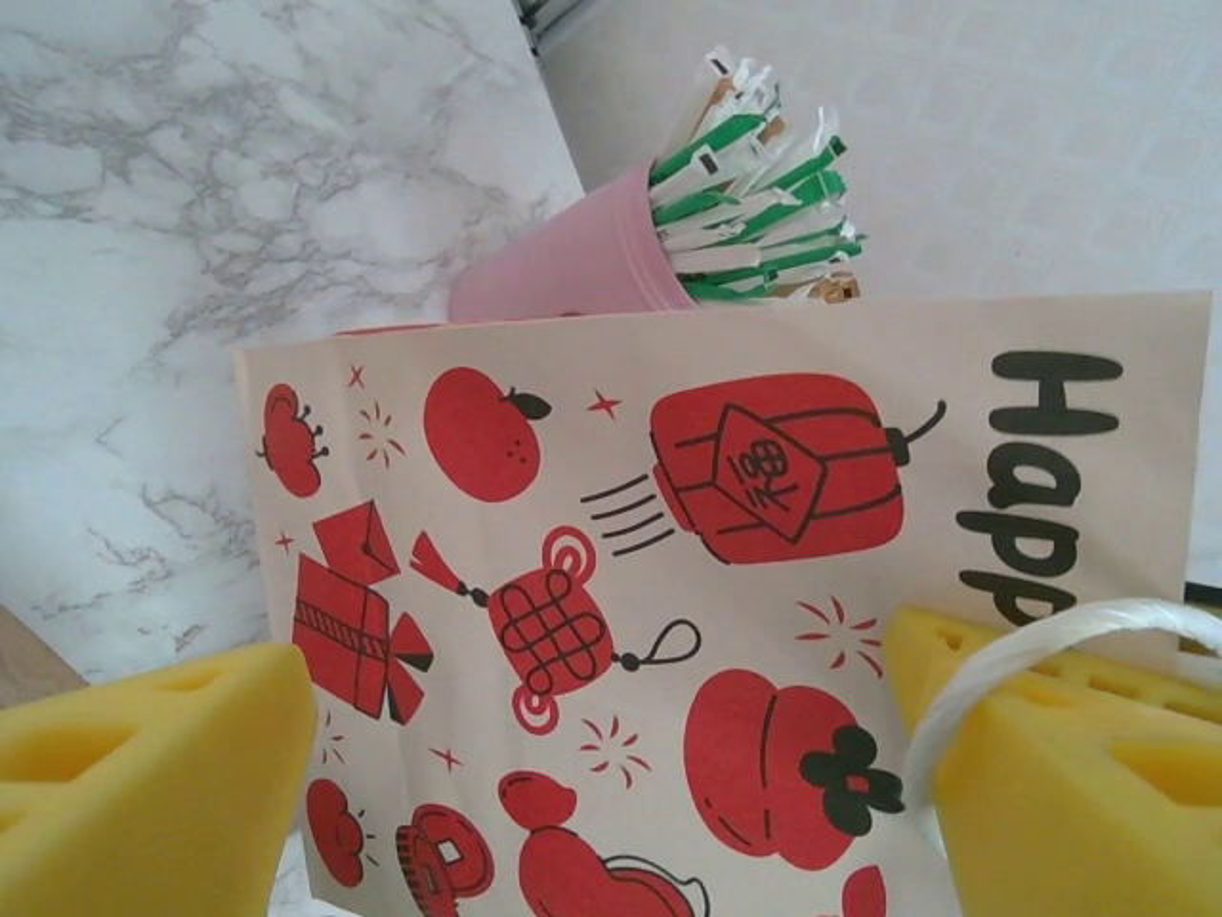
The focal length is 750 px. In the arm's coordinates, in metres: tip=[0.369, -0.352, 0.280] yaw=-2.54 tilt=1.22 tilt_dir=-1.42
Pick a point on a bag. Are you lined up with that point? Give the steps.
Bag: pixel (587, 562)
Going straight down, the gripper lands at: (10, 779)
Gap right in the picture ≈ 0.057 m
Gap up in the picture ≈ 0.046 m
Picture right, in the arm's axes = (cos(yaw), sin(yaw)) = (cos(-2.54), sin(-2.54)) = (-0.824, -0.566)
Picture up, in the arm's axes = (-sin(yaw), cos(yaw)) = (0.566, -0.824)
Move = gap right × picture right + gap up × picture up = 0.057 × (-0.824, -0.566) + 0.046 × (0.566, -0.824) = (-0.021, -0.070) m
New position = tip + move = (0.369, -0.352) + (-0.021, -0.070) = (0.348, -0.422) m
Length of the move = √((-0.021)² + (-0.070)²) = 0.073 m
Lined up (within 0.02 m)? 0.073 ≥ 0.02, so no
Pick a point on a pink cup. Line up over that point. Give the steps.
Pink cup: pixel (596, 258)
Going straight down, the gripper lands at: (10, 779)
Gap right in the picture ≈ 0.145 m
Gap up in the picture ≈ 0.259 m
Picture right, in the arm's axes = (cos(yaw), sin(yaw)) = (cos(-2.54), sin(-2.54)) = (-0.824, -0.566)
Picture up, in the arm's axes = (-sin(yaw), cos(yaw)) = (0.566, -0.824)
Move = gap right × picture right + gap up × picture up = 0.145 × (-0.824, -0.566) + 0.259 × (0.566, -0.824) = (0.027, -0.295) m
New position = tip + move = (0.369, -0.352) + (0.027, -0.295) = (0.396, -0.647) m
Length of the move = √(0.027² + (-0.295)²) = 0.296 m
Lined up to begin with (within 0.02 m)? 0.296 ≥ 0.02, so no
